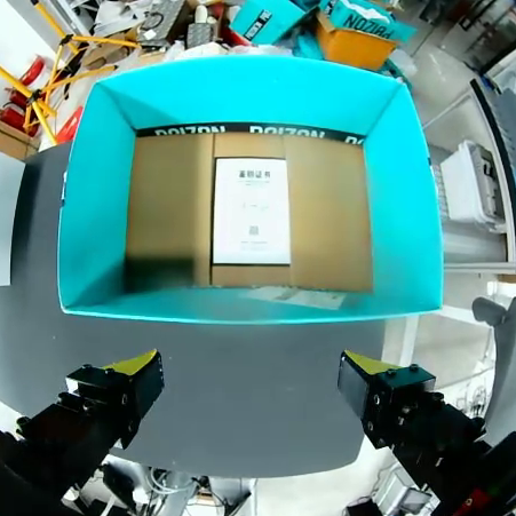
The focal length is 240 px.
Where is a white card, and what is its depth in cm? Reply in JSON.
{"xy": [249, 195], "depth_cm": 34.5}
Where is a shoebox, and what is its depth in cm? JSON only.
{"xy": [280, 211], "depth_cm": 34.5}
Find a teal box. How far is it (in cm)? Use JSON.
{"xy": [133, 103], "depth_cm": 24.9}
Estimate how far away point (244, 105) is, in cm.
27.7
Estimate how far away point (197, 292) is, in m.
0.309
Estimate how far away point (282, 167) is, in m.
0.344
